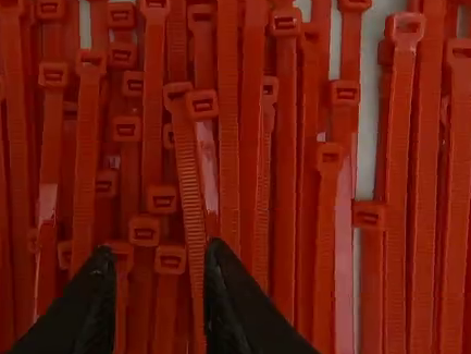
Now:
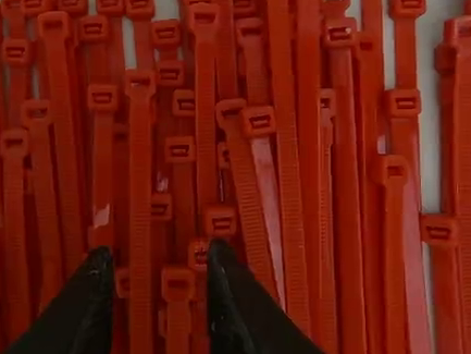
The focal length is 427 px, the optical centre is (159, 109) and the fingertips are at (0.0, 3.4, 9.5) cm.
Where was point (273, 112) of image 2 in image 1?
[216, 96]
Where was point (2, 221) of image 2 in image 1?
out of view
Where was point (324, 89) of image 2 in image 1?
[268, 77]
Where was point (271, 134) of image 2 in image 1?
[213, 117]
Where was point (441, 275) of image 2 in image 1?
[368, 257]
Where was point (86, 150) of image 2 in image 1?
[37, 127]
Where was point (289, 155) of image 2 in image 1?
[230, 138]
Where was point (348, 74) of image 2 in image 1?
[292, 63]
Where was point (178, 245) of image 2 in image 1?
[122, 221]
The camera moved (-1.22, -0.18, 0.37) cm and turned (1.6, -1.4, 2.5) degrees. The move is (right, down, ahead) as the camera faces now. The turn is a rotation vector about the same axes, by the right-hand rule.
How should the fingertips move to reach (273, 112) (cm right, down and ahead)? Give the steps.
Match in image 1: (216, 96)
Lens distortion: small
Without the rotation = (216, 96) rotated by (-1.6, 1.4, -2.5) degrees = (226, 105)
Parallax in x = 226 - 273 = -47 px
Pixels from centre = 226 - 159 = 67 px
Depth = (focal length · move right - pixels from centre · move ahead) / parallax = (427 · (-1.22) - 67 · 0.37) / (-47) = (-520.94 - 24.79) / (-47) = -545.73 / (-47) = 11.6 cm
Right of the camera = (x - centre x) · depth / focal length = (273 - 159) · 11.6 / 427 = 3.1 cm
Down from the camera = (y - centre y) · depth / focal length = (112 - 109) · 11.6 / 427 = 0.1 cm
Offset = (right, down, depth) - fingertips = (3.1, 0.1, 11.6) - (0.0, 3.4, 9.5) = (3.1, -3.3, 2.1) cm
Between the fingers? no
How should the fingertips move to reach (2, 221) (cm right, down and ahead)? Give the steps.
Match in image 1: out of view, so can't triangulate
Depth by eye ≈ 12.5 cm
Right of the camera = (x - centre x) · depth / focal length = (2 - 159) · 12.5 / 427 = -4.6 cm
Down from the camera = (y - centre y) · depth / focal length = (221 - 109) · 12.5 / 427 = 3.3 cm
Offset = (right, down, depth) - fingertips = (-4.6, 3.3, 12.5) - (0.0, 3.4, 9.5) = (-4.6, -0.1, 3.0) cm
Between the fingers? no
